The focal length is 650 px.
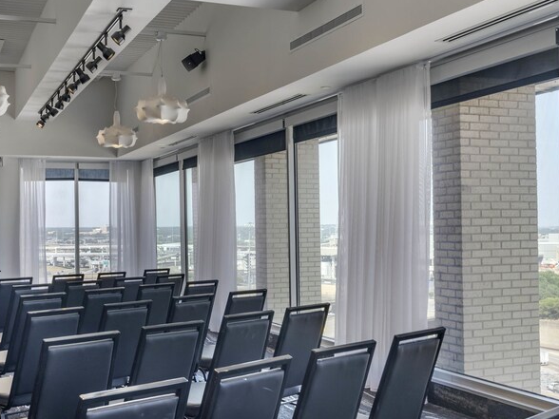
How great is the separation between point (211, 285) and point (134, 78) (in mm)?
5065

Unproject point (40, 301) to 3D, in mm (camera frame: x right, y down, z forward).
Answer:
(-1676, 646, 4480)

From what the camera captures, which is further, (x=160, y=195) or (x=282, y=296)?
(x=160, y=195)

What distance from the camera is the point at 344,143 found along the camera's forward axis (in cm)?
580

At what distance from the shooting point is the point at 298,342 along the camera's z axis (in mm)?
3866

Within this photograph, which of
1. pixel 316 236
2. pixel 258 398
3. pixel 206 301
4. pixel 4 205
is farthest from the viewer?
pixel 4 205

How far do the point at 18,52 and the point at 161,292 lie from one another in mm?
5360

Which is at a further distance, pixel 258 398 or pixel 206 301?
pixel 206 301

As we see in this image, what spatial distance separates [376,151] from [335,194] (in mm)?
1612

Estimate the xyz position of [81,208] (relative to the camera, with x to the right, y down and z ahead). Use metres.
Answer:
(-3.67, -0.02, 11.88)

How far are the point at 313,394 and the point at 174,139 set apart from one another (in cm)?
706

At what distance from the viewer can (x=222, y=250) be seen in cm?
836

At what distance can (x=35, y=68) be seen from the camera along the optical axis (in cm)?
776

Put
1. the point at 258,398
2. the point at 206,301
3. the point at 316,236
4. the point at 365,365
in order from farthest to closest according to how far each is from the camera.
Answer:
the point at 316,236 → the point at 206,301 → the point at 365,365 → the point at 258,398

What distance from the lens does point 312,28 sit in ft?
17.3

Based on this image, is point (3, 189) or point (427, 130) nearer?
point (427, 130)

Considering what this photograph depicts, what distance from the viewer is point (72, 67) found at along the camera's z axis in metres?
6.93

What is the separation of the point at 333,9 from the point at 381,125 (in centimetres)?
99

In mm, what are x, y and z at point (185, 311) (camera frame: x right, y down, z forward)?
(-646, 701, 4447)

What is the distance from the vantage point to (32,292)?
5.48 metres

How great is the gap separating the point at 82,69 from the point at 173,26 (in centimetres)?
169

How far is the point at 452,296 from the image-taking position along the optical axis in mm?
5182

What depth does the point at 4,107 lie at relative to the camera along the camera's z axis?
5294 mm
